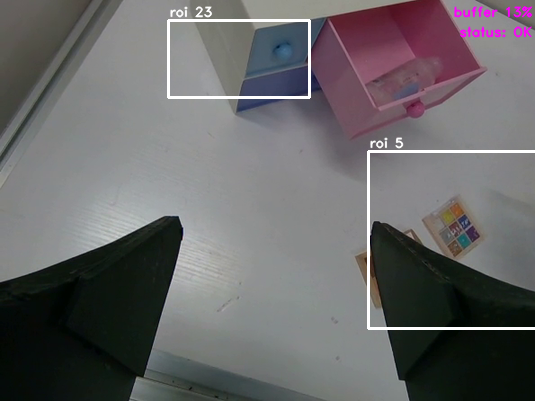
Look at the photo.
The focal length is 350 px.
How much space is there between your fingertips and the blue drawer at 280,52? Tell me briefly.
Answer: Close to 9.9 in.
